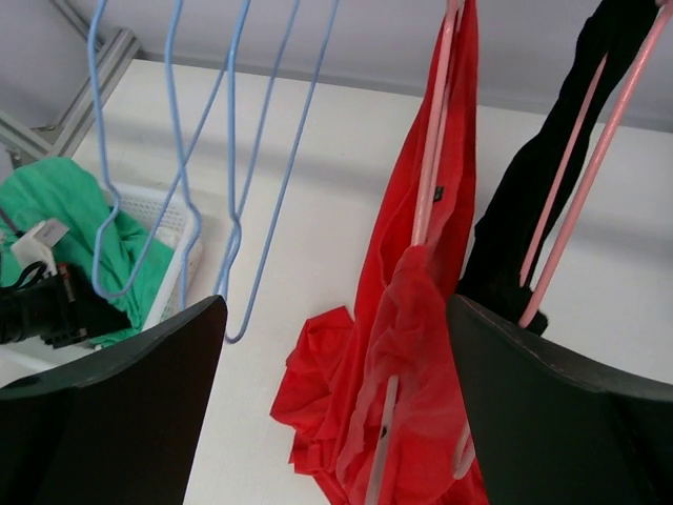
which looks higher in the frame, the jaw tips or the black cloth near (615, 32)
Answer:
In the frame, the black cloth near (615, 32) appears higher than the jaw tips.
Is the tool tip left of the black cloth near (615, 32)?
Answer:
yes
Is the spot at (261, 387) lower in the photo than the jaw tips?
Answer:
Yes.
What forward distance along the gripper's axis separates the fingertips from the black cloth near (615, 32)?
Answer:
About 8.2 inches, forward only.
